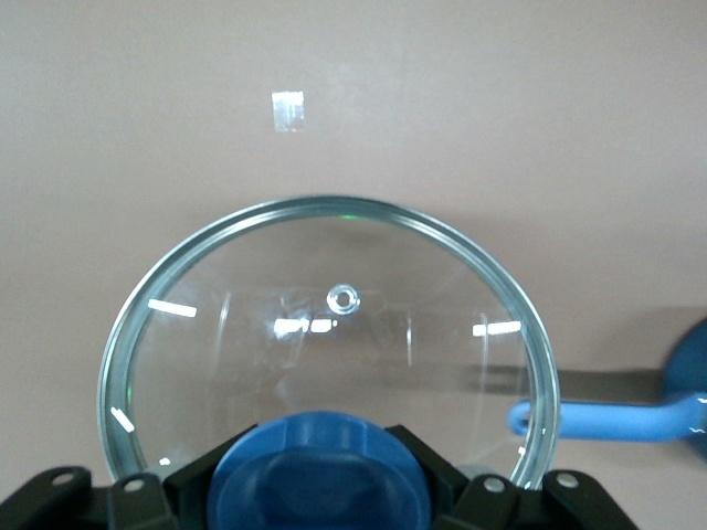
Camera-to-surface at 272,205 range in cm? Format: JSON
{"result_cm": 22.8}
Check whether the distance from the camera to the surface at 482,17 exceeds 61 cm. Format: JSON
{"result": false}
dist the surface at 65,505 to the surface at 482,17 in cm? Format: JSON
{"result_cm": 37.4}
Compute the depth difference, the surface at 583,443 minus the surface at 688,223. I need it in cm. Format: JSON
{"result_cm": 6.3}
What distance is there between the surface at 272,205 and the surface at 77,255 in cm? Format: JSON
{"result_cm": 25.8}
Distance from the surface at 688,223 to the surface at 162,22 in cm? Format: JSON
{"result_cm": 46.5}
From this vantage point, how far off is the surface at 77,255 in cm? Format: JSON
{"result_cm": 38.2}
